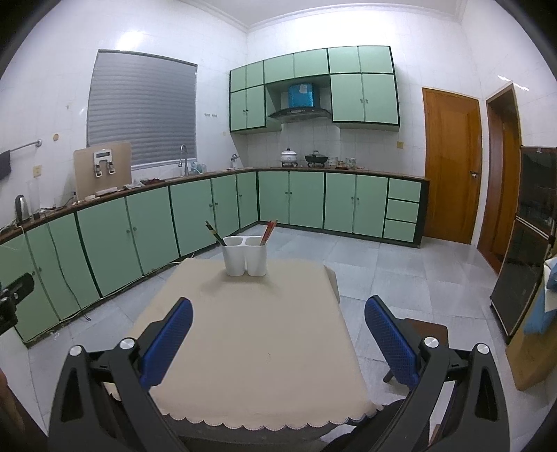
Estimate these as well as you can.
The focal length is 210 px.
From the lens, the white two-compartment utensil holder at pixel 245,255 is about 2.3 ft away.
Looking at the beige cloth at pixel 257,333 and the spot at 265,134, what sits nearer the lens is the beige cloth at pixel 257,333.
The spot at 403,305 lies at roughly 4.1 ft from the camera.
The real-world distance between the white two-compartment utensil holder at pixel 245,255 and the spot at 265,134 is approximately 9.6 ft.
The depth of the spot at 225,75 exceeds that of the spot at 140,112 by 2.9 ft.
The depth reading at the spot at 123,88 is 4.4 ft.
